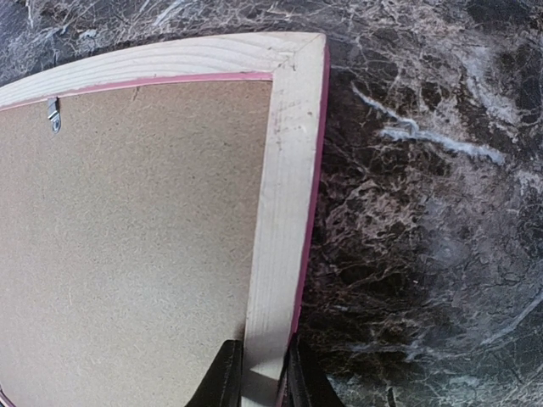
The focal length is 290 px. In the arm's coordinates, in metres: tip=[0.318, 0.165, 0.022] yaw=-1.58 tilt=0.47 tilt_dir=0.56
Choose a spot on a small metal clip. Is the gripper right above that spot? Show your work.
Small metal clip: pixel (53, 110)
Where the gripper would land: (264, 351)
Gap right in the picture ≈ -0.113 m
Gap up in the picture ≈ 0.100 m
Picture right, in the arm's axes = (cos(yaw), sin(yaw)) = (cos(-1.58), sin(-1.58)) = (-0.009, -1.000)
Picture up, in the arm's axes = (-sin(yaw), cos(yaw)) = (1.000, -0.009)
Move = gap right × picture right + gap up × picture up = -0.113 × (-0.009, -1.000) + 0.100 × (1.000, -0.009) = (0.101, 0.112) m
Goal = tip + move = (0.318, 0.165) + (0.101, 0.112) = (0.419, 0.277) m
Distance to move = √(0.101² + 0.112²) = 0.151 m
Lined up (within 0.02 m)? 0.151 ≥ 0.02, so no
